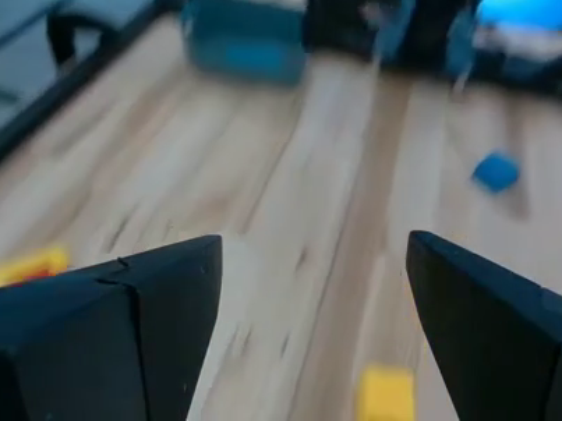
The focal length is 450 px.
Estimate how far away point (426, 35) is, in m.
0.559
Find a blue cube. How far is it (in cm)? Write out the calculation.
Location: (495, 174)
Endpoints: (483, 186), (510, 159)
Apparent span = sqrt((510 - 483)^2 + (186 - 159)^2) = 38 px
Actual span ≈ 3.7 cm
Distance = focal length * actual span / apparent span = 450 * 3.7 / 38 = 43.8 cm
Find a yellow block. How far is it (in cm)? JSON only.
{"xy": [46, 262], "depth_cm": 33.6}
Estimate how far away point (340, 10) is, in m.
0.411
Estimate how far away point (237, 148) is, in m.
0.464
